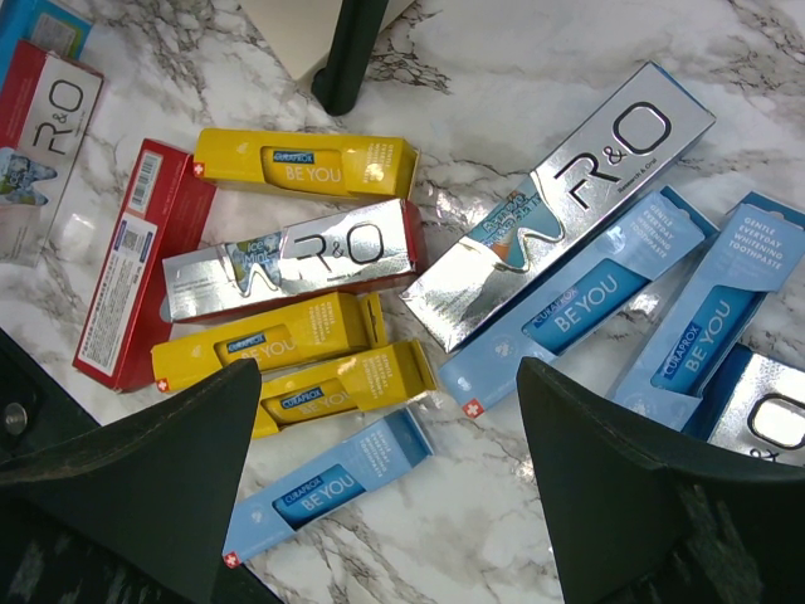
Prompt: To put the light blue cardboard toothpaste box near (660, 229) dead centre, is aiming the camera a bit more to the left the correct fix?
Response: No

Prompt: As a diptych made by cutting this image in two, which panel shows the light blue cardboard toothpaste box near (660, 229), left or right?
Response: Right

